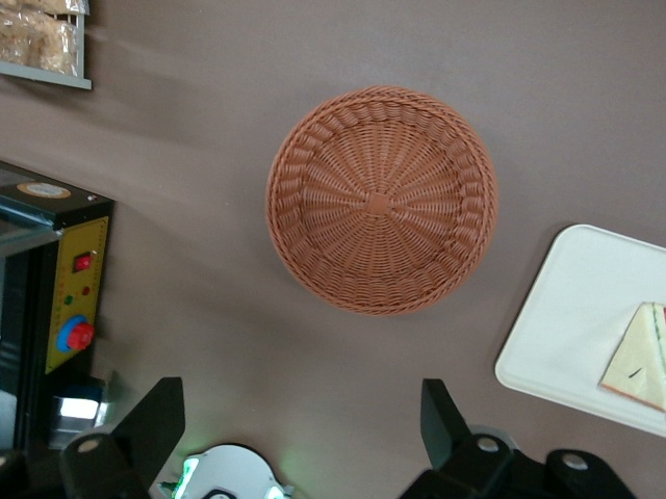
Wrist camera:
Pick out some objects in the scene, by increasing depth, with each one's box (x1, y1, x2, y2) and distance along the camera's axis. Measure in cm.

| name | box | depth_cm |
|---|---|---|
| gray metal rack | [0, 15, 92, 89] | 47.1 |
| black and yellow machine | [0, 161, 113, 452] | 50.5 |
| plastic-wrapped bread | [21, 10, 79, 76] | 51.7 |
| round brown wicker basket | [267, 86, 497, 315] | 55.1 |
| white rectangular tray | [495, 225, 666, 437] | 56.3 |

